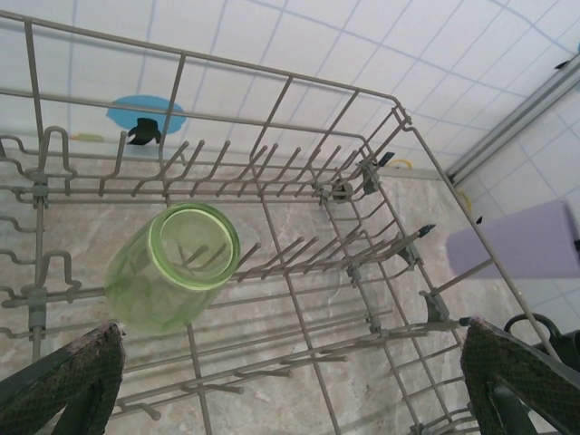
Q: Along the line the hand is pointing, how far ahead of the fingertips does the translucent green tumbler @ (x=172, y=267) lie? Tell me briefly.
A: 0.11 m from the fingertips.
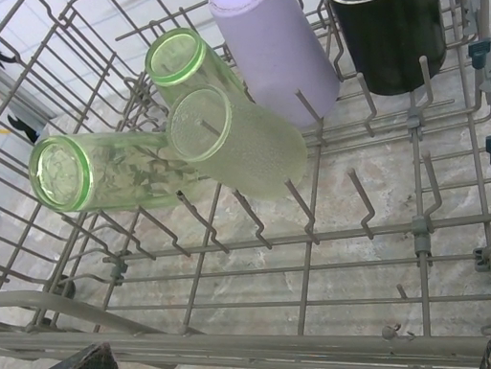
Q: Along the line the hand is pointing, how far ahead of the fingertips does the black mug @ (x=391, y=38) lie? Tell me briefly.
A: 0.25 m from the fingertips.
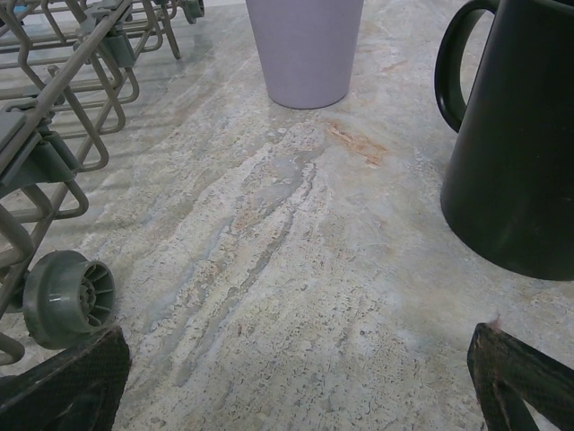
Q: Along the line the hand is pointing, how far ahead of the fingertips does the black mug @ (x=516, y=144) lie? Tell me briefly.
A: 0.05 m from the fingertips.
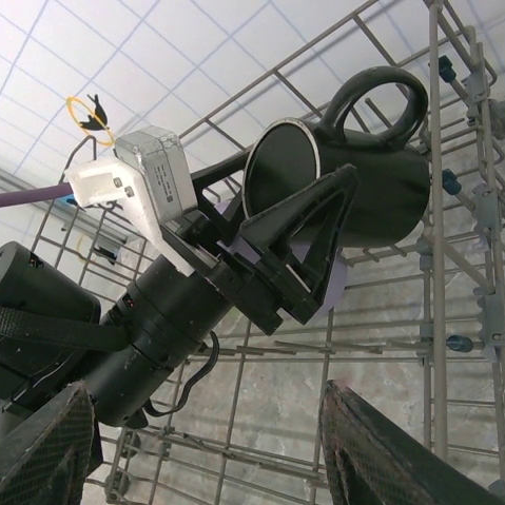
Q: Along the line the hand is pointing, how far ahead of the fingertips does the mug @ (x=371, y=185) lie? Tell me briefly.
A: 0.17 m from the fingertips.
